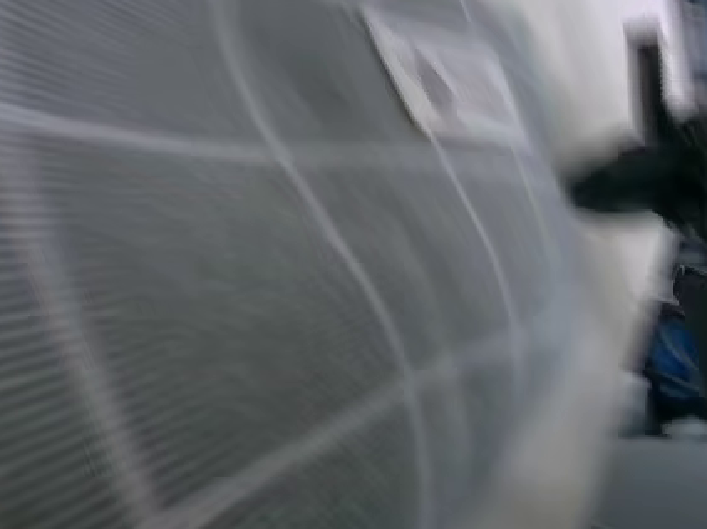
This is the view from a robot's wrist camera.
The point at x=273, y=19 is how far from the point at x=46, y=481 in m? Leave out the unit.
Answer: 0.098
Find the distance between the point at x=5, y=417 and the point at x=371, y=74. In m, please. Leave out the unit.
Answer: 0.113
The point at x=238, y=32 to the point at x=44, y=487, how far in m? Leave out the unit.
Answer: 0.087
